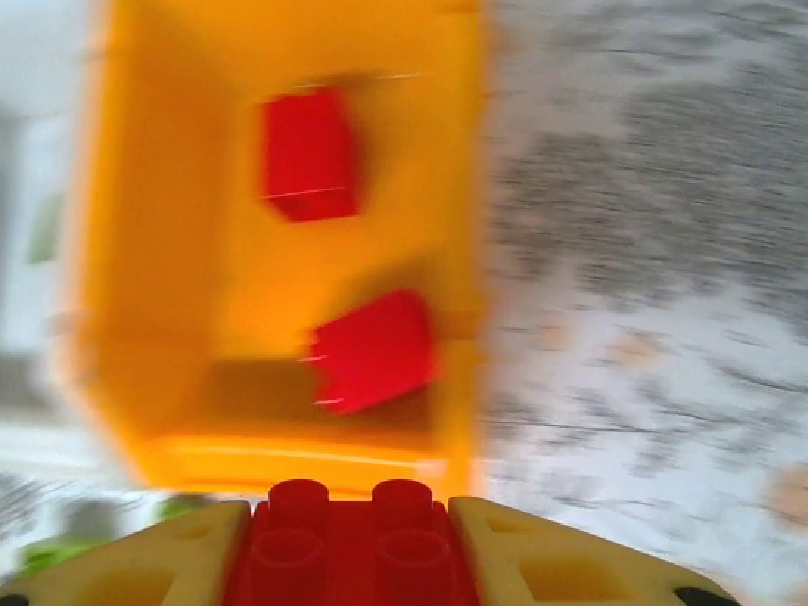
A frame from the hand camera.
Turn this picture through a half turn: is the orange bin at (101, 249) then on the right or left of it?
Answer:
right
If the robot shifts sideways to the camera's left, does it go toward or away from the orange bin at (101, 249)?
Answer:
toward
